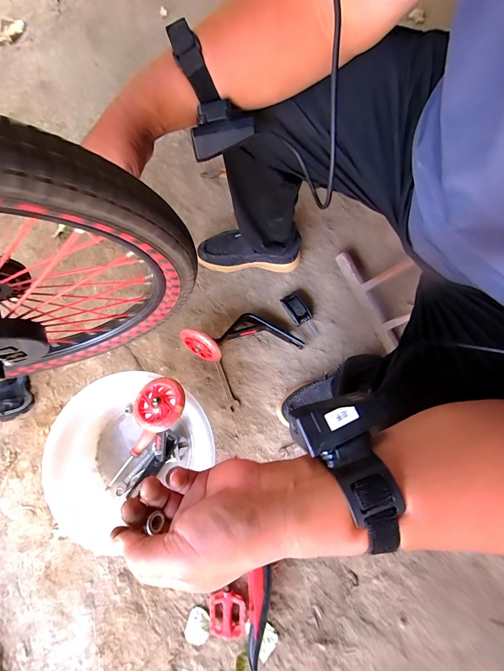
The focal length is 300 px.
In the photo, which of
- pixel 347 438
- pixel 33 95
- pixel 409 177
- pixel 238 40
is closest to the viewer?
pixel 347 438

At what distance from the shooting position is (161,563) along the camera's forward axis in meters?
0.190

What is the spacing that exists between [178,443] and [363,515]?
564 millimetres

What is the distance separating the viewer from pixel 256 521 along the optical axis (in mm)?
200

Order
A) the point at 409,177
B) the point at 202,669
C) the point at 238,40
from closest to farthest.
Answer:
the point at 238,40, the point at 409,177, the point at 202,669

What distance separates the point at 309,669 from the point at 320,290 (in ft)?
2.685

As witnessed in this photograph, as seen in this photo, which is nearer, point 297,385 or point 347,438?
point 347,438

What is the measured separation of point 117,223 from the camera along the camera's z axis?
0.240 m

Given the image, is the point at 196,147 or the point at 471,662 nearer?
the point at 196,147

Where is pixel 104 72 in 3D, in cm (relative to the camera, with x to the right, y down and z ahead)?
(-48.5, -85.2, 97.9)

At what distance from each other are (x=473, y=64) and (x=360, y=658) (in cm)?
92.0

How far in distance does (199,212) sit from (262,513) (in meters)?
0.810

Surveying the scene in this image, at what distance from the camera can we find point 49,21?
3.417ft

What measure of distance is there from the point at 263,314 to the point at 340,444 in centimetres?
57.5

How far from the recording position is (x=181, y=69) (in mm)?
295

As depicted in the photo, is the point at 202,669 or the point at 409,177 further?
the point at 202,669

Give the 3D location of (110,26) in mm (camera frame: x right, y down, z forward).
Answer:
(-473, -1020, 1000)

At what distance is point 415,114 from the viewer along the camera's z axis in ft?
1.231

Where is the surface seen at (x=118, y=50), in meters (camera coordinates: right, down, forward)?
(-0.438, -0.924, 0.981)

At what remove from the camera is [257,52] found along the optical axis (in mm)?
289

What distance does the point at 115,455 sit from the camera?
686mm

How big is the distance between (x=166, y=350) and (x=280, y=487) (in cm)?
59.7

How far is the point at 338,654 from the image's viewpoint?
0.609 m
